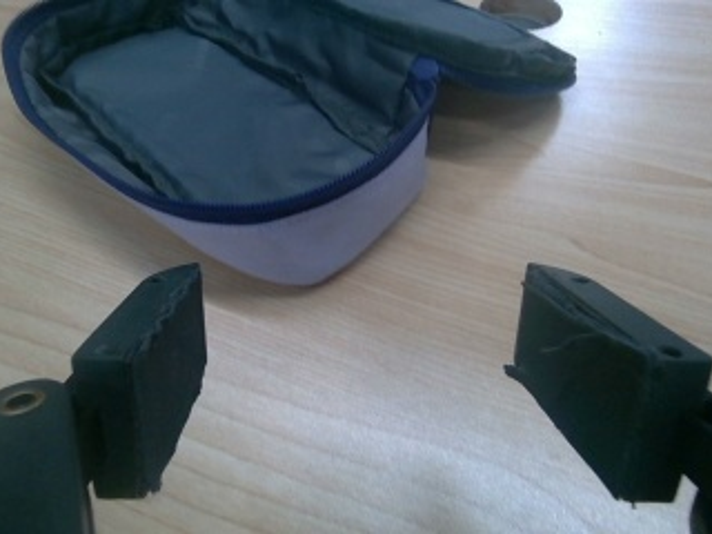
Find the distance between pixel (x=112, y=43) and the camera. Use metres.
0.271 m.
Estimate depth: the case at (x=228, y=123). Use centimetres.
23.8 cm.
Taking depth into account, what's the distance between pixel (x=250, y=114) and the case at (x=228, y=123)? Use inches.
0.5 in.
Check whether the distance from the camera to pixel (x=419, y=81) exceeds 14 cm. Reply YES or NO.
YES.
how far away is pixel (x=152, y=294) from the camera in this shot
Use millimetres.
84 mm.
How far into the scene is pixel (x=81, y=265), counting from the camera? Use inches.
7.7 in.
